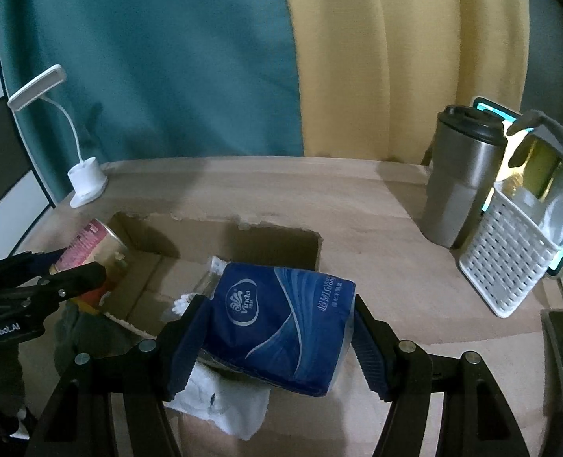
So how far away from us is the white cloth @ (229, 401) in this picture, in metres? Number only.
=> 0.139
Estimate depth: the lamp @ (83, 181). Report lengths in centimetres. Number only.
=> 42.2
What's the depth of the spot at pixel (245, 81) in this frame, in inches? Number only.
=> 14.4
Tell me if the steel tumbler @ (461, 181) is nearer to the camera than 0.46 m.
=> yes
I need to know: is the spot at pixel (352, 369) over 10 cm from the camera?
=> yes
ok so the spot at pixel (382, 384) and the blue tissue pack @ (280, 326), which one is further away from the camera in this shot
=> blue tissue pack @ (280, 326)
